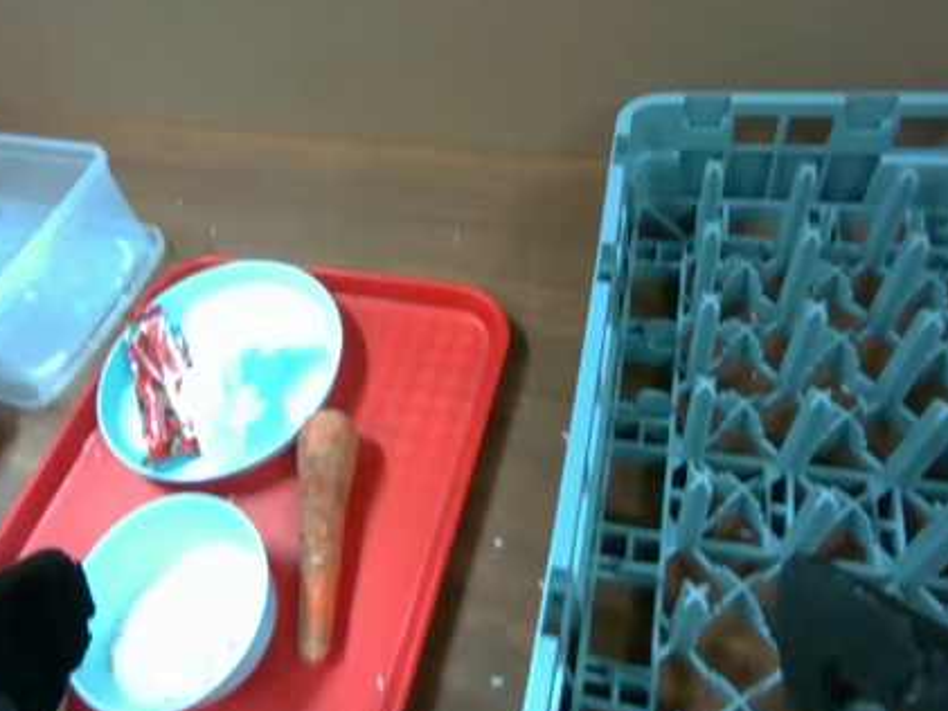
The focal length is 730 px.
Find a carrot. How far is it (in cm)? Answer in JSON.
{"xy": [327, 435], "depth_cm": 44.8}
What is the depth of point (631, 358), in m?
0.471
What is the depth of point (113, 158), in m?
0.741
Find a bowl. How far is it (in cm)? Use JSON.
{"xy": [192, 523], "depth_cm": 43.4}
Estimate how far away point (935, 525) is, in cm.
31.8
